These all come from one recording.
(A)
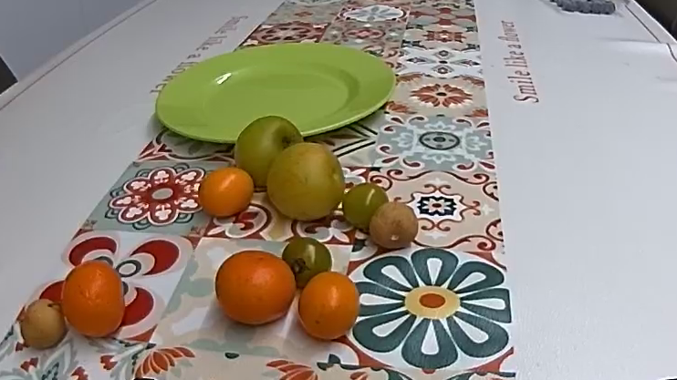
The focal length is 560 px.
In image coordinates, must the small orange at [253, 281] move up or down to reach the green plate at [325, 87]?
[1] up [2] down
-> 1
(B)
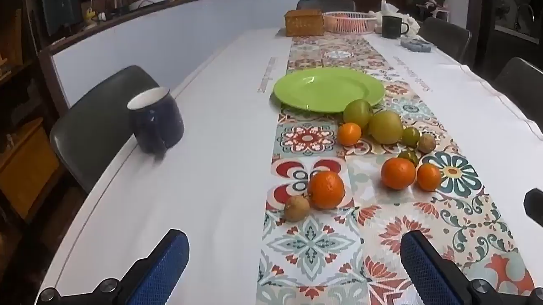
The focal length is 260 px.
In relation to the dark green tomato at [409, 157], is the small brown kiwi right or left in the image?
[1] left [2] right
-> 1
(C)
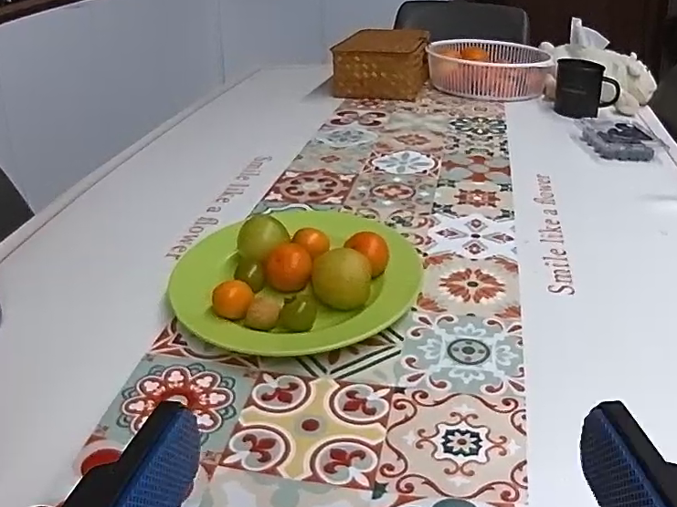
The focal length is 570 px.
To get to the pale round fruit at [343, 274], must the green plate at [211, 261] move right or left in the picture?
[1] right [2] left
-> 1
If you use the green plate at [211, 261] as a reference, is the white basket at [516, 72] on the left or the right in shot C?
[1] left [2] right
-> 2
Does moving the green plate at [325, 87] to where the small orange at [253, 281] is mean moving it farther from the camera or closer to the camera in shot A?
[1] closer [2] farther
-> 1
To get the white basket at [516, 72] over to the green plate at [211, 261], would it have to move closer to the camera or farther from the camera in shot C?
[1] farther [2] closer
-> 2
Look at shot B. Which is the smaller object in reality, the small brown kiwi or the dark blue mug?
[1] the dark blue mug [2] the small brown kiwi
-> 2
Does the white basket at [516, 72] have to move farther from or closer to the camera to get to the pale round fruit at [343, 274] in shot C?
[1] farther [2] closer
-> 2
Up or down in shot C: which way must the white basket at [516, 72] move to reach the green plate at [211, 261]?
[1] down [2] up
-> 1
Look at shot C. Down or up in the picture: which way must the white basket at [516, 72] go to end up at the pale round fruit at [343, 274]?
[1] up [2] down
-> 2
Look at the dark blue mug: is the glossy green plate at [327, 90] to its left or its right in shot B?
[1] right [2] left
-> 1
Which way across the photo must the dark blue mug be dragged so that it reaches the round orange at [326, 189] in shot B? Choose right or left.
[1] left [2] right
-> 2
